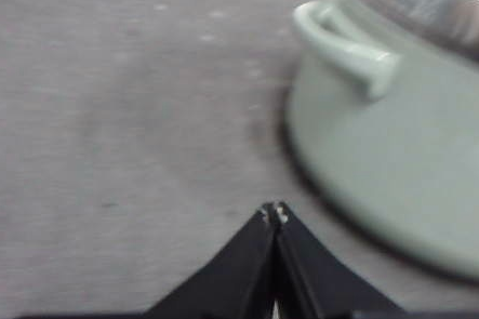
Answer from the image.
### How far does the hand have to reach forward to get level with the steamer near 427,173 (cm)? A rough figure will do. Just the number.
12

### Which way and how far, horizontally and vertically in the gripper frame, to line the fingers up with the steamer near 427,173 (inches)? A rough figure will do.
right: 3; down: 2

